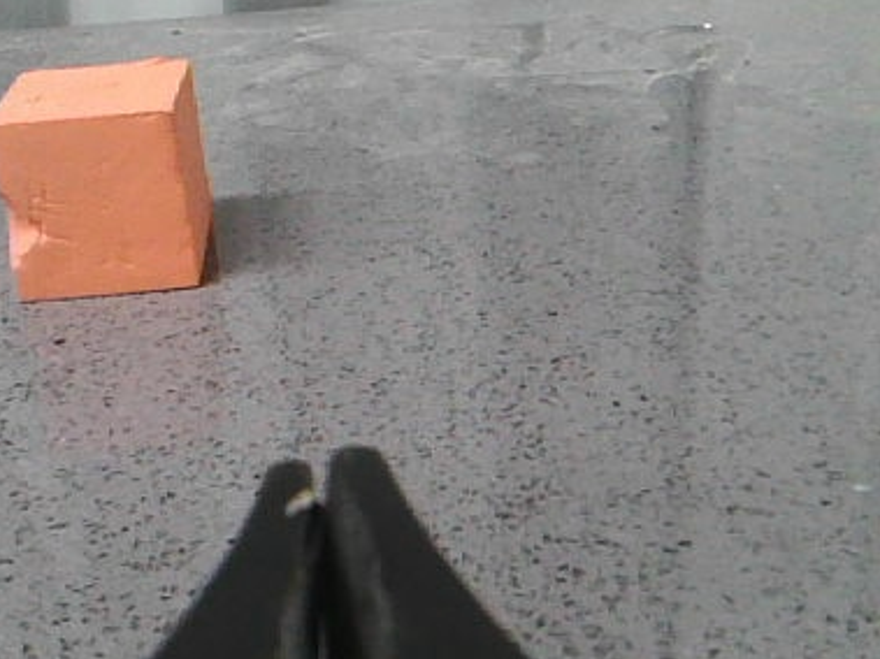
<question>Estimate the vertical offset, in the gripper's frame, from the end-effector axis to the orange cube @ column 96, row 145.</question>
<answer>It's 2.9 centimeters down in the gripper's frame.</answer>
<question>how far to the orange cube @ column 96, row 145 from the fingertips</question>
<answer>Around 25.3 centimeters to the orange cube @ column 96, row 145.</answer>
